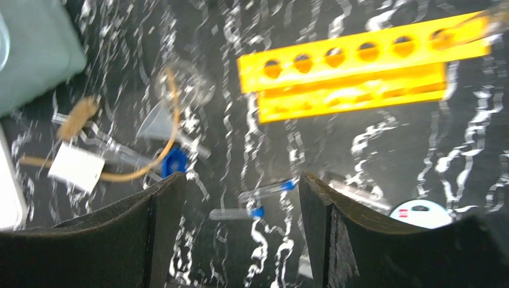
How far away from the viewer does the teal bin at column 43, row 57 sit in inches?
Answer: About 13.5 inches
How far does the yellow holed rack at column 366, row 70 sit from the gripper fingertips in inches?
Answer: About 7.2 inches
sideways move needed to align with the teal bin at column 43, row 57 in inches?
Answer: Left: 10.6 inches
